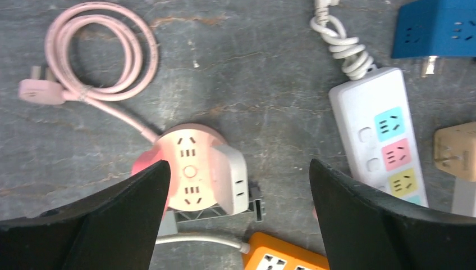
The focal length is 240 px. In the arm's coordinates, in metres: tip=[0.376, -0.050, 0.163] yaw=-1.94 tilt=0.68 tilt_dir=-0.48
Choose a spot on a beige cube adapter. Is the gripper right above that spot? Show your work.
Beige cube adapter: at (455, 138)
Going straight down, the gripper lands at: (228, 126)
Error right in the picture ≈ 0.278 m
Error up in the picture ≈ -0.015 m
Picture right, in the arm's axes = (cos(yaw), sin(yaw)) = (cos(-1.94), sin(-1.94)) = (-0.361, -0.933)
Picture up, in the arm's axes = (-sin(yaw), cos(yaw)) = (0.933, -0.361)
Move = error right · picture right + error up · picture up = 0.278 · (-0.361, -0.933) + (-0.015) · (0.933, -0.361) = (-0.114, -0.254) m
Goal = tip + move = (0.376, -0.050) + (-0.114, -0.254) = (0.262, -0.304) m
Length of the move = √((-0.114)² + (-0.254)²) = 0.278 m
Lined up (within 0.02 m)? 0.278 ≥ 0.02, so no
